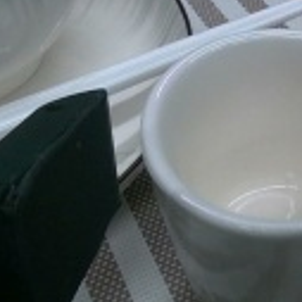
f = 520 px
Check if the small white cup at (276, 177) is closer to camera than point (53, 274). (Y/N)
N
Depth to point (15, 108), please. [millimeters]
179 millimeters
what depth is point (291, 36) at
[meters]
0.137 meters
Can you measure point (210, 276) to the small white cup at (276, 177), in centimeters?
5.5 centimeters
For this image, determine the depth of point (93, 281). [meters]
0.178 meters
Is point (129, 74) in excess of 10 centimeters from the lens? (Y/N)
Y
